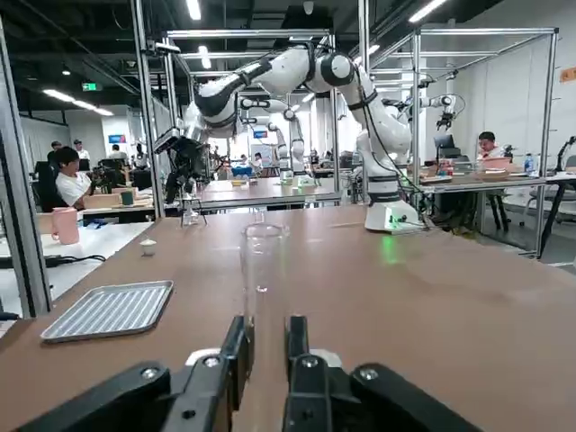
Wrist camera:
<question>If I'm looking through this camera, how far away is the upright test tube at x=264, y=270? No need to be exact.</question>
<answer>0.14 m.</answer>
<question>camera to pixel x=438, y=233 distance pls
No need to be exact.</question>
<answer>1.23 m.</answer>
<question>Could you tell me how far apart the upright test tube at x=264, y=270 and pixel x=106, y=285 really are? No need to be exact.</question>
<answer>0.90 m.</answer>
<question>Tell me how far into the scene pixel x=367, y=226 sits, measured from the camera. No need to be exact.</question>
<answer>1.36 m.</answer>
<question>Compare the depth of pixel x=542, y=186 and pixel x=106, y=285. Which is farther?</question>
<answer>Pixel x=542, y=186.</answer>
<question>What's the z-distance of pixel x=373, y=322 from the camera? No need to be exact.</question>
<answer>0.63 m.</answer>
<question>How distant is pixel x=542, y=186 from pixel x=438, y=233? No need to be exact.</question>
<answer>2.48 m.</answer>
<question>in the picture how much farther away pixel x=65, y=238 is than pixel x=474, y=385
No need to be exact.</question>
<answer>1.01 m.</answer>
